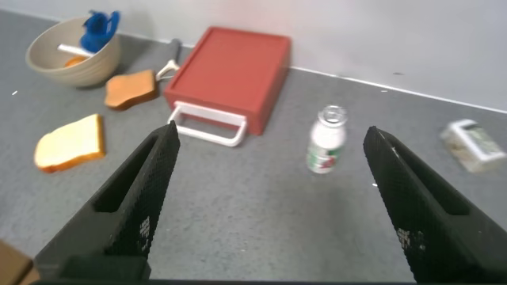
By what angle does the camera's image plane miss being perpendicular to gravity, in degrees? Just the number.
33
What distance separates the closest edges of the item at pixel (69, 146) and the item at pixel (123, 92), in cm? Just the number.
2.8
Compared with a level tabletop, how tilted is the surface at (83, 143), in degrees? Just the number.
1
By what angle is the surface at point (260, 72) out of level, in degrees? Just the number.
1
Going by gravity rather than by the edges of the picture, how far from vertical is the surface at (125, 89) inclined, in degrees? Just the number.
88
